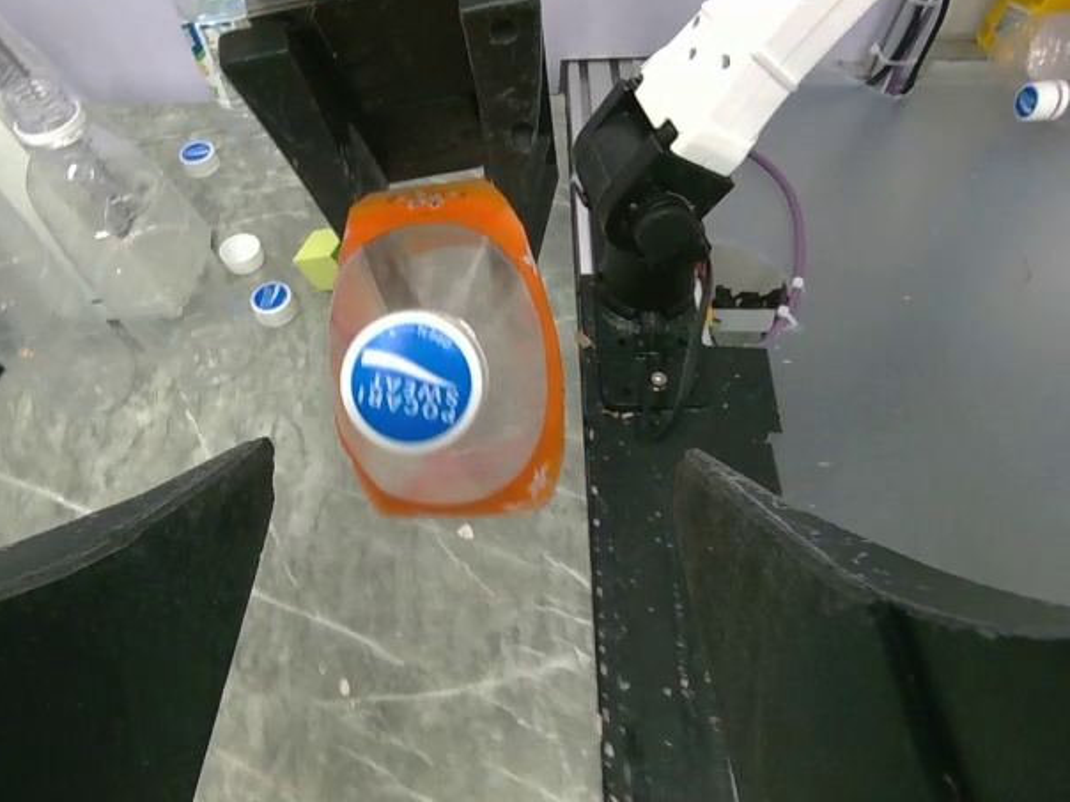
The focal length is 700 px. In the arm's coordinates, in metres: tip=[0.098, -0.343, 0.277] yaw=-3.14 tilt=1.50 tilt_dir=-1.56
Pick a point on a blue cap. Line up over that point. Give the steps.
Blue cap: at (410, 390)
Going straight down, the gripper lands at: (473, 463)
Gap right in the picture ≈ -0.011 m
Gap up in the picture ≈ 0.006 m
Picture right, in the arm's axes = (cos(yaw), sin(yaw)) = (cos(-3.14), sin(-3.14)) = (-1.000, -0.002)
Picture up, in the arm's axes = (-sin(yaw), cos(yaw)) = (0.002, -1.000)
Move = gap right × picture right + gap up × picture up = -0.011 × (-1.000, -0.002) + 0.006 × (0.002, -1.000) = (0.011, -0.006) m
Goal = tip + move = (0.098, -0.343) + (0.011, -0.006) = (0.109, -0.349) m
Distance to move = √(0.011² + (-0.006)²) = 0.013 m
Lined up already (within 0.02 m)? 0.013 < 0.02, so yes
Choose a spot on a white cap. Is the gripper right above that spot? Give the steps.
White cap: at (241, 252)
Going straight down, the gripper lands at: (473, 463)
Gap right in the picture ≈ -0.205 m
Gap up in the picture ≈ 0.309 m
Picture right, in the arm's axes = (cos(yaw), sin(yaw)) = (cos(-3.14), sin(-3.14)) = (-1.000, -0.002)
Picture up, in the arm's axes = (-sin(yaw), cos(yaw)) = (0.002, -1.000)
Move = gap right × picture right + gap up × picture up = -0.205 × (-1.000, -0.002) + 0.309 × (0.002, -1.000) = (0.206, -0.309) m
Goal = tip + move = (0.098, -0.343) + (0.206, -0.309) = (0.304, -0.652) m
Distance to move = √(0.206² + (-0.309)²) = 0.371 m
Lined up (within 0.02 m)? 0.371 ≥ 0.02, so no
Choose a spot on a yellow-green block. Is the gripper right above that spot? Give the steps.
Yellow-green block: at (316, 261)
Going straight down, the gripper lands at: (473, 463)
Gap right in the picture ≈ -0.137 m
Gap up in the picture ≈ 0.279 m
Picture right, in the arm's axes = (cos(yaw), sin(yaw)) = (cos(-3.14), sin(-3.14)) = (-1.000, -0.002)
Picture up, in the arm's axes = (-sin(yaw), cos(yaw)) = (0.002, -1.000)
Move = gap right × picture right + gap up × picture up = -0.137 × (-1.000, -0.002) + 0.279 × (0.002, -1.000) = (0.138, -0.279) m
Goal = tip + move = (0.098, -0.343) + (0.138, -0.279) = (0.236, -0.622) m
Distance to move = √(0.138² + (-0.279)²) = 0.311 m
Lined up (within 0.02 m)? 0.311 ≥ 0.02, so no
